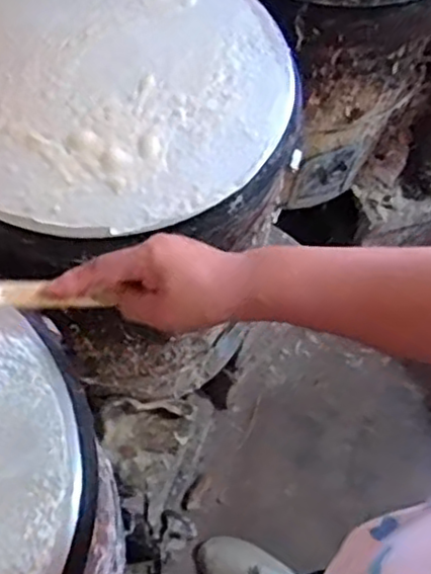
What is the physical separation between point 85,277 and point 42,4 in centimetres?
35.7

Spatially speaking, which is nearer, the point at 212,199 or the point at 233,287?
the point at 233,287

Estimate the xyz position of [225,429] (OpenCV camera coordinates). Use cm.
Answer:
(1.9, 29.4, 143.2)

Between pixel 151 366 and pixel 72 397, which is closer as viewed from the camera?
pixel 72 397

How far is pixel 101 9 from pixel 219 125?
19.1 cm

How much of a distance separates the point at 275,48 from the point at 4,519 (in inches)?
19.86

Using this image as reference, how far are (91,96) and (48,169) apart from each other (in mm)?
91

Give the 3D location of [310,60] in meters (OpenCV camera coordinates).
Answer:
(0.119, -0.287, 0.873)

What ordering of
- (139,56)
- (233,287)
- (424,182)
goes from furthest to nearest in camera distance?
(424,182) > (139,56) > (233,287)

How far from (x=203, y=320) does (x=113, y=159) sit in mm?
212

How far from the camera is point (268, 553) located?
1.323m

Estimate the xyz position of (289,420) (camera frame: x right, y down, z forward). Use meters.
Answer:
(0.154, 0.279, 1.458)

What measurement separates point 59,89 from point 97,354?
0.328 metres

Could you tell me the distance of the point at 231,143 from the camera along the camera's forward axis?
0.642m

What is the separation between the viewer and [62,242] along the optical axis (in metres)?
0.603

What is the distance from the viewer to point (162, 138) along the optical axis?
0.640 meters

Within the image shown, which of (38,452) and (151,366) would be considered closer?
(38,452)

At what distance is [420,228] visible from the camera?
1.272m

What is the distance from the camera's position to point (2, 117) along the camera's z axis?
64.5 centimetres

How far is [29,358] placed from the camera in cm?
54.2

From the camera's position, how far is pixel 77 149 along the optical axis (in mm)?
627

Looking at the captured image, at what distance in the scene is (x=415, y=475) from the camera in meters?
1.422

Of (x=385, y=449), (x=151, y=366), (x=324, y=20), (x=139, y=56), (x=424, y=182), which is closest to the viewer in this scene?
(x=139, y=56)
